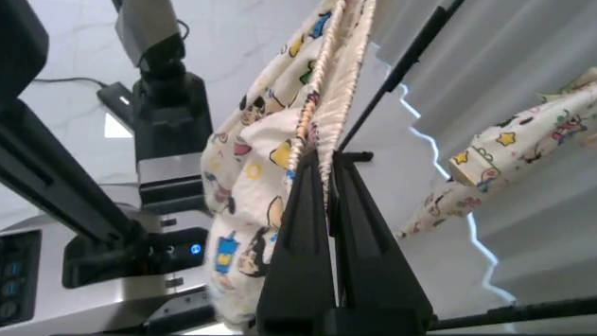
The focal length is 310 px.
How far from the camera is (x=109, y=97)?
1.053m

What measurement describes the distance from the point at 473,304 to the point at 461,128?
2.539 ft

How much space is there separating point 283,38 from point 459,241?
53.68 inches

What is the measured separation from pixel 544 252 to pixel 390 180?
0.621 metres

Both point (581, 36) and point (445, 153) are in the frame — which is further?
point (445, 153)

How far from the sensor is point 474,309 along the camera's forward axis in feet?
3.925

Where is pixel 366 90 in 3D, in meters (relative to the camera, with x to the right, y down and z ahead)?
(0.376, -0.430, 1.687)

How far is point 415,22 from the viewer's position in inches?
63.04

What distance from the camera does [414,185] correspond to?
1.429 meters

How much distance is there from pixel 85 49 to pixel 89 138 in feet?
1.401

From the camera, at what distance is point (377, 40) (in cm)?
187.4

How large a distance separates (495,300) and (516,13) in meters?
1.138

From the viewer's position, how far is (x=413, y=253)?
124.5cm

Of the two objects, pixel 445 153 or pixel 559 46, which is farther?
pixel 445 153

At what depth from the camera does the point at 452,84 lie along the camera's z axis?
144.6cm

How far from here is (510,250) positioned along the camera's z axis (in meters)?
1.237

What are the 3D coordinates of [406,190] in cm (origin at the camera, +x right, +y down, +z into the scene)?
(49.4, 10.3, 140.1)

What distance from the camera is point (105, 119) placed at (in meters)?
1.042

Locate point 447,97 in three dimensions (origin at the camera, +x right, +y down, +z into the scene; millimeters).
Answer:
(717, -344, 1469)

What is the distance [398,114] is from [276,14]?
0.914 m

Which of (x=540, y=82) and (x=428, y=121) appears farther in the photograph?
(x=428, y=121)
